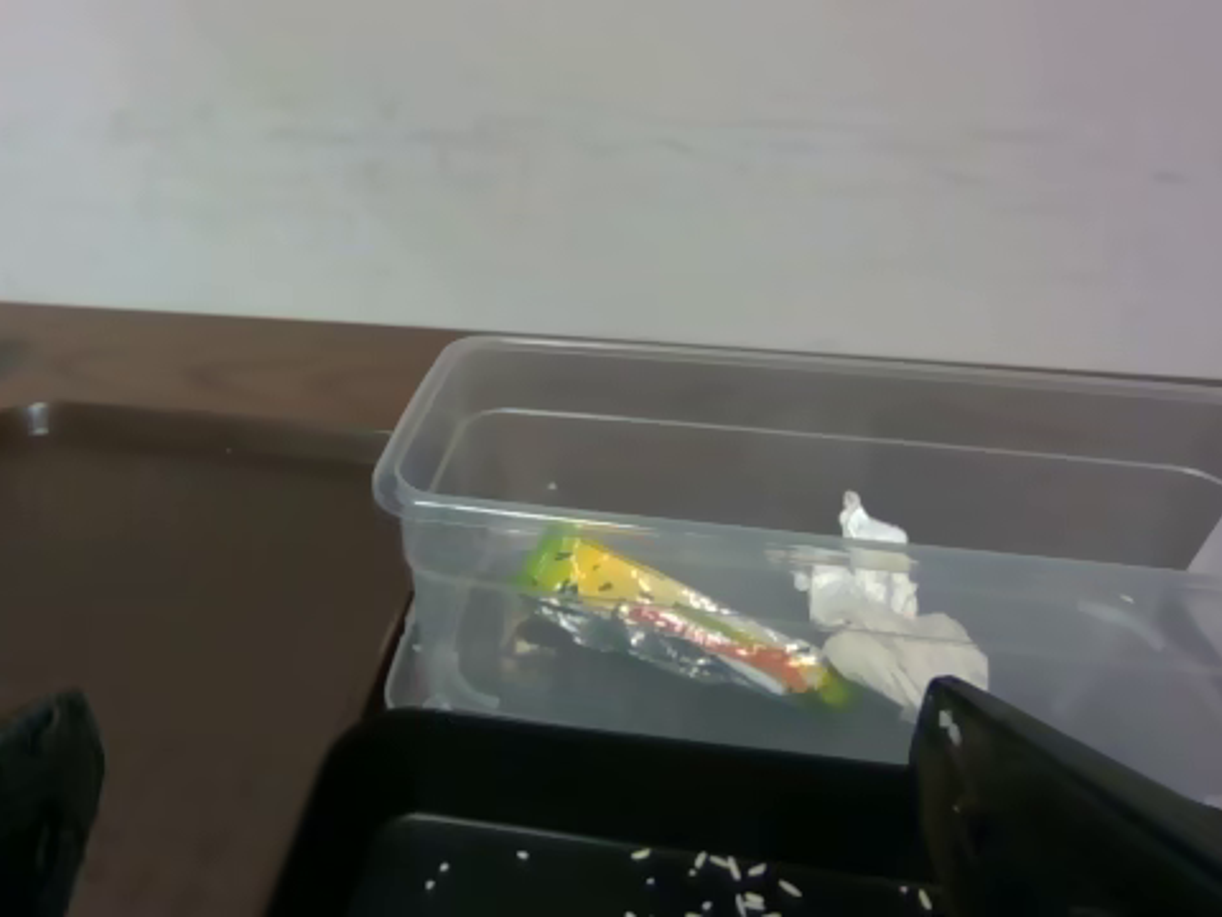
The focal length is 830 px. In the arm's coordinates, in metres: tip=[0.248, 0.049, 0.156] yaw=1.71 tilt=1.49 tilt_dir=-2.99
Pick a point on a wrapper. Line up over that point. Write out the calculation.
Wrapper: at (630, 612)
Spot straight below the gripper: below the picture
Gap right in the picture: about 0.043 m
Gap up in the picture: about 0.156 m
Picture right, in the arm's axes = (cos(yaw), sin(yaw)) = (cos(1.71), sin(1.71)) = (-0.139, 0.990)
Picture up, in the arm's axes = (-sin(yaw), cos(yaw)) = (-0.990, -0.139)
Move = gap right * picture right + gap up * picture up = 0.043 * (-0.139, 0.990) + 0.156 * (-0.990, -0.139) = (-0.160, 0.021) m
Goal = tip + move = (0.248, 0.049) + (-0.160, 0.021) = (0.088, 0.070) m
Distance to move = sqrt((-0.160)^2 + 0.021^2) = 0.161 m
Lined up already (within 0.02 m)? 0.161 >= 0.02, so no
